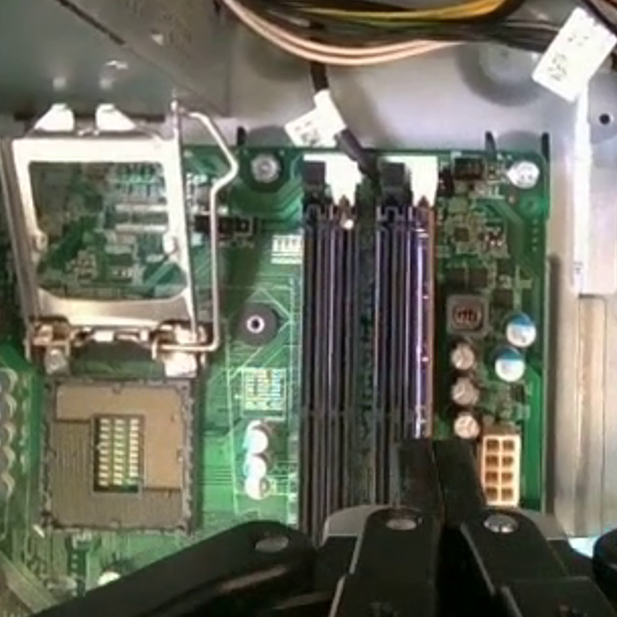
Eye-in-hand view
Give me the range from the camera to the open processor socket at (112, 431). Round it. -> Around 9 inches
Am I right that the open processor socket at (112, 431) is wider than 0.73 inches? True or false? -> True
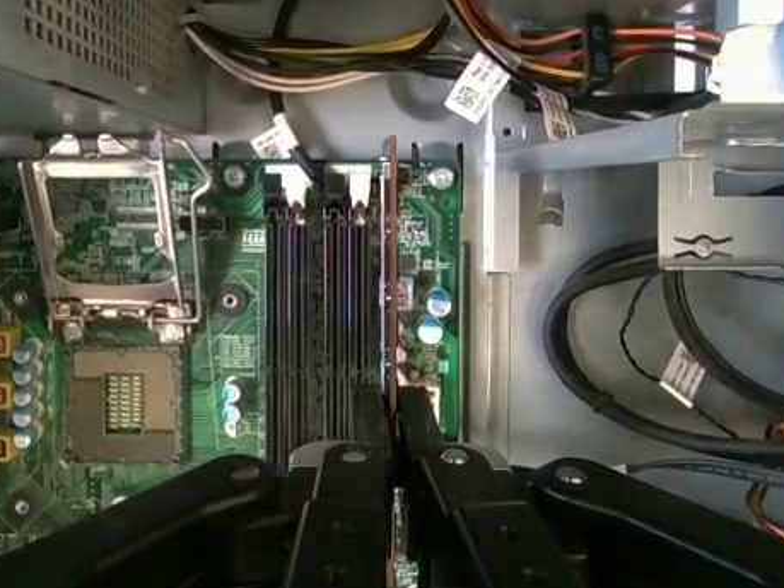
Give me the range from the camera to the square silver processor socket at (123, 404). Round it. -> Around 9 inches
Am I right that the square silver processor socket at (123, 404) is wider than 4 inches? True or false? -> False
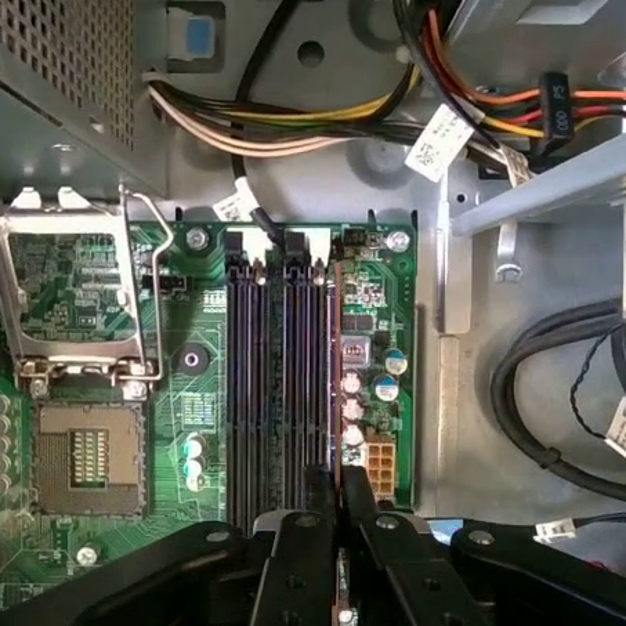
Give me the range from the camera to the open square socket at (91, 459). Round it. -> Around 8 inches
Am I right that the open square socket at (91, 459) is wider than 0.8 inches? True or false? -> True
